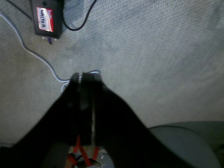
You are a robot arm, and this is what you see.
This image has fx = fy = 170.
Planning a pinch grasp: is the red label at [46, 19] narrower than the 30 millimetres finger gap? No
